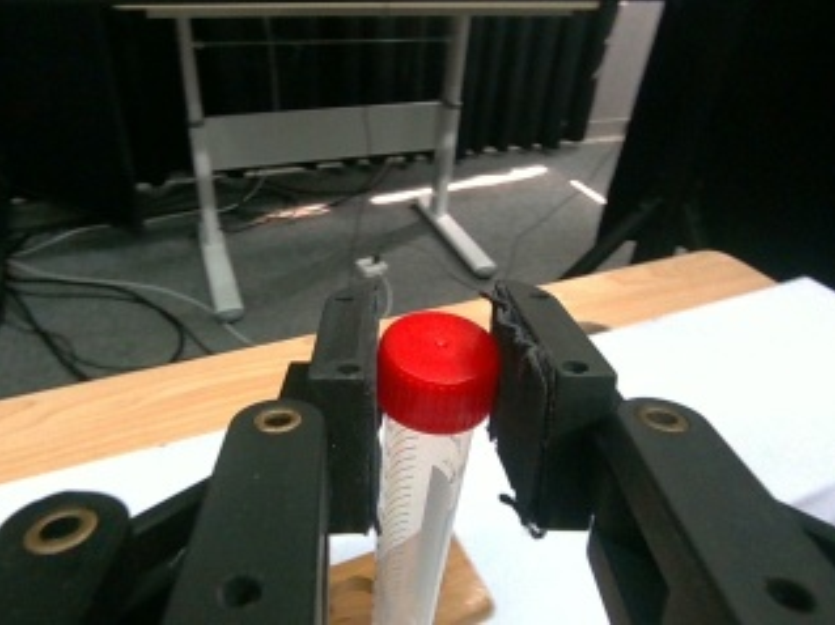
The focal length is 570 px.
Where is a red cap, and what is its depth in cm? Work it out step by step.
Pixel: (438, 351)
Edge pixels: (431, 433), (444, 313)
Size in the image = √((444 - 431)² + (433 - 313)²) = 121 px
Real size ≈ 2.0 cm
Distance from the camera = focal length · real size / size in the image = 570 · 2.0 / 121 = 9.4 cm
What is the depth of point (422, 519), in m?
0.102
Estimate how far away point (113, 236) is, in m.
1.761
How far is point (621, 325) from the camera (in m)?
0.505
